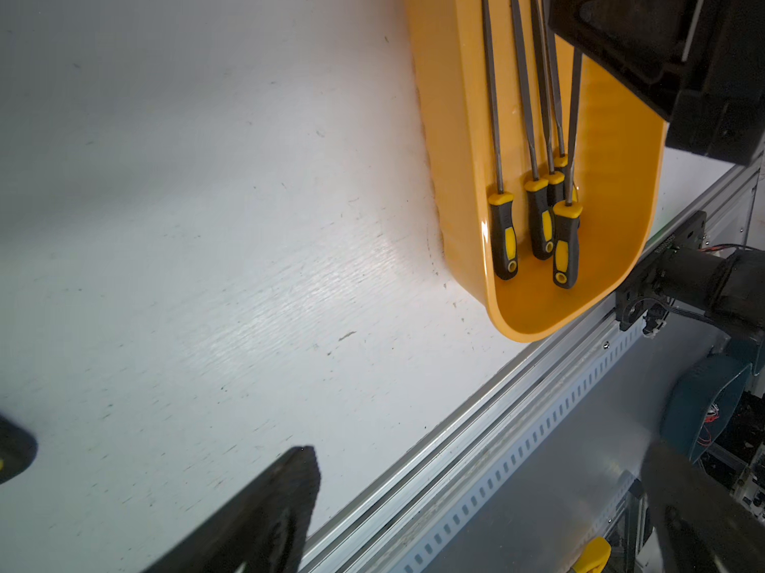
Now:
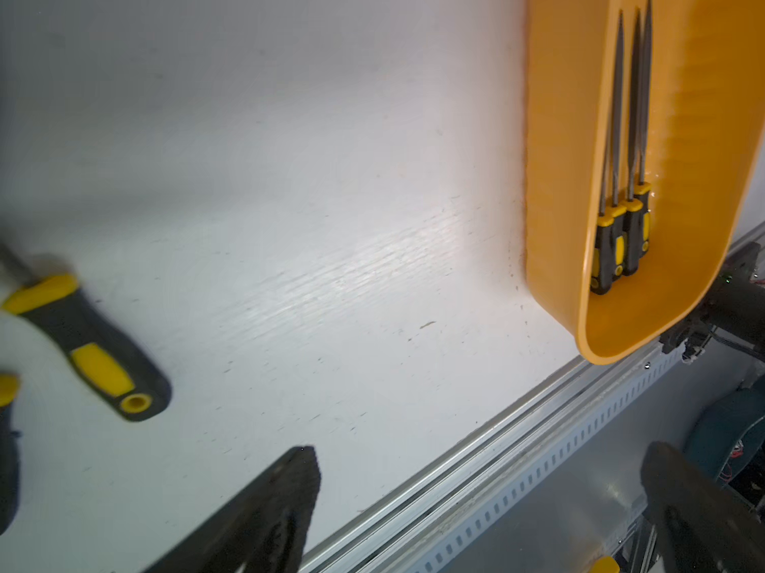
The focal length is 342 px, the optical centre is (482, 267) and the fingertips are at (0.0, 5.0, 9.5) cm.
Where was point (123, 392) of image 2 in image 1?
out of view
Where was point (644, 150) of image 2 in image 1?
[559, 120]
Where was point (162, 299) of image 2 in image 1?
[7, 349]
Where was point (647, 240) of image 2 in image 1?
[578, 215]
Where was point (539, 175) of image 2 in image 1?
[440, 172]
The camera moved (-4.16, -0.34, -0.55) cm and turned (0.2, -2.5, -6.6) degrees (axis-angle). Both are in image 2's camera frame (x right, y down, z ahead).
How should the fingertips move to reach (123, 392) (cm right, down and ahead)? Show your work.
Match in image 1: out of view, so can't triangulate
Depth by eye ≈ 12.9 cm
Right of the camera ≈ -13.6 cm
Down from the camera ≈ 4.5 cm
Offset = (right, down, depth) − fingertips = (-13.6, 4.5, 12.9) − (0.0, 5.0, 9.5) = (-13.6, -0.5, 3.4) cm
Between the fingers? no
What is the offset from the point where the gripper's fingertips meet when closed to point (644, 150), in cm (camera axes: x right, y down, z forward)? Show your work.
Match in image 1: (559, 120)
Lens distortion: small
Without the rotation = (559, 120) rotated by (-0.2, 2.5, 6.6) degrees = (591, 130)
Shift in x = 591 − 644 = -53 px
Pixels from centre = 591 − 482 = 109 px
Depth = (focal length × move right − pixels from centre × move ahead) ÷ shift = (342 × (-4.16) − 109 × (-0.55)) ÷ (-53) = (-1422.72 − (-59.95)) ÷ (-53) = -1362.77 ÷ (-53) = 25.7 cm
Right of the camera ≈ 12.2 cm
Down from the camera ≈ -8.3 cm
Offset = (right, down, depth) − fingertips = (12.2, -8.3, 25.7) − (0.0, 5.0, 9.5) = (12.2, -13.3, 16.2) cm
Between the fingers? no
